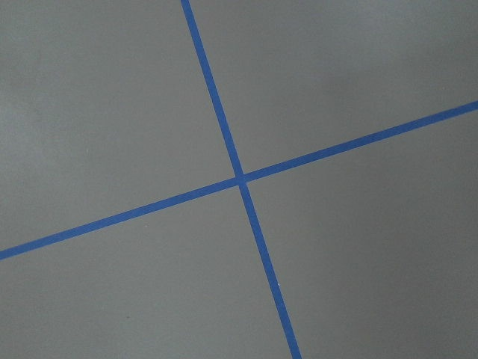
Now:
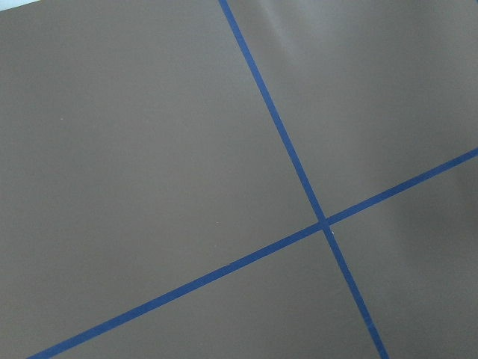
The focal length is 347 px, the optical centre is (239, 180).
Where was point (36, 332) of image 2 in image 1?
[273, 148]
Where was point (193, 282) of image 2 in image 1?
[418, 121]
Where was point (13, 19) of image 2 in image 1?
out of view
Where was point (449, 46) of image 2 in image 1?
out of view
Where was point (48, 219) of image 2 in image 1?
[285, 49]
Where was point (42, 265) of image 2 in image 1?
[279, 90]
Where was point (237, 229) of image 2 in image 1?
[466, 75]
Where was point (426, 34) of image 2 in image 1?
out of view
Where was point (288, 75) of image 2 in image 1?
out of view
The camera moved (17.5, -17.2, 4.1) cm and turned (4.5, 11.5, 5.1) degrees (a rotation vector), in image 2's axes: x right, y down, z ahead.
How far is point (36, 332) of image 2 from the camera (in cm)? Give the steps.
In image 1: (273, 148)
Lens distortion: small
Without the rotation = (273, 148) rotated by (-4.5, -11.5, -5.1) degrees = (201, 176)
Parallax in x = 201 − 36 = 165 px
Pixels from centre = 201 − 239 = -38 px
Depth = (focal length × move right − pixels from centre × move ahead) / parallax = (347 × 17.5 − (-38) × 4.1) / 165 = (6072.5 − (-155.8)) / 165 = 6228.3 / 165 = 37.7 cm
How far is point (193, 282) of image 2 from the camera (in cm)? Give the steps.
In image 1: (418, 121)
Lens distortion: small
Without the rotation = (418, 121) rotated by (-4.5, -11.5, -5.1) degrees = (332, 141)
Parallax in y = 141 − 282 = -141 px
Pixels from centre = 141 − 180 = -39 px
Depth = (focal length × move down − pixels from centre × move ahead) / parallax = (347 × (-17.2) − (-39) × 4.1) / (-141) = (-5968.4 − (-159.9)) / (-141) = -5808.5 / (-141) = 41.2 cm
